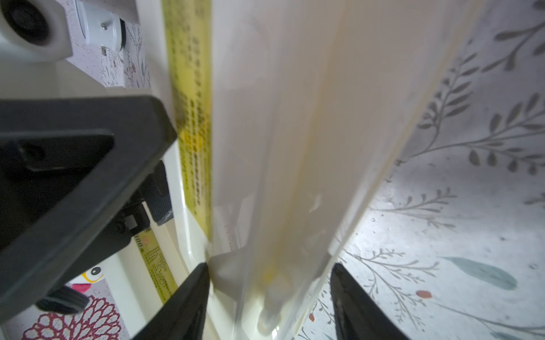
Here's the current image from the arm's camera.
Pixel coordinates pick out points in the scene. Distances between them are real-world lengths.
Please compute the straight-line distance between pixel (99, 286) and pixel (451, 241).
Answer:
Looks like 33 inches.
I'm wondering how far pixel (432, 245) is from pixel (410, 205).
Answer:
~1 inch
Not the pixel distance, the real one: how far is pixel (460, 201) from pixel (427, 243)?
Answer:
Roughly 1 inch.
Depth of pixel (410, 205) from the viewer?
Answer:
I'd say 4 inches.
